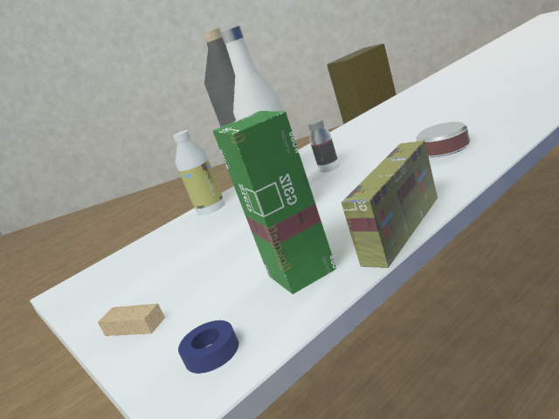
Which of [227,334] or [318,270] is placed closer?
[227,334]

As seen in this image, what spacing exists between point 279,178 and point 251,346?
18.1cm

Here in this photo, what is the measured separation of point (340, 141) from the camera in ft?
3.621

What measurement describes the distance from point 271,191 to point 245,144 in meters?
0.060

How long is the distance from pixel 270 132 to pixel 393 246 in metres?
0.196

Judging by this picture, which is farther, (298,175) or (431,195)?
(431,195)

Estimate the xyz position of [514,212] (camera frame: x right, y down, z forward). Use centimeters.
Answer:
(89.1, 1.2, 182.7)

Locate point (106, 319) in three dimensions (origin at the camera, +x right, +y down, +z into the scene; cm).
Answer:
(-21.9, 13.9, 60.9)

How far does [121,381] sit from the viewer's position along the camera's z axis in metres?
0.517

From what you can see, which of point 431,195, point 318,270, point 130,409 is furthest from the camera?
point 431,195

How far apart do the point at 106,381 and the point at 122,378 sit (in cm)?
2.1

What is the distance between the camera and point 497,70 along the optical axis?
1.241m

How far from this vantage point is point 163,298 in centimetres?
66.3

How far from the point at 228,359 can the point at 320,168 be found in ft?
1.723

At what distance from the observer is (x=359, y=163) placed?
0.919m

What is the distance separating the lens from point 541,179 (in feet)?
6.557

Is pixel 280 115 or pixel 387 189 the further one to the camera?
pixel 387 189

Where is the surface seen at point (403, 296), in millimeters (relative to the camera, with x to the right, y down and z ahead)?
(404, 284, 1573)

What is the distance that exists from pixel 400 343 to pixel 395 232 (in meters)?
0.909

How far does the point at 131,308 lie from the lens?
2.015 ft

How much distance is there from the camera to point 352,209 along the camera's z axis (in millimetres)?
537

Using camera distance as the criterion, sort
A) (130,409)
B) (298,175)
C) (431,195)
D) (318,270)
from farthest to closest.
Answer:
(431,195) > (318,270) > (298,175) > (130,409)

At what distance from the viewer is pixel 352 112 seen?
2.549 m
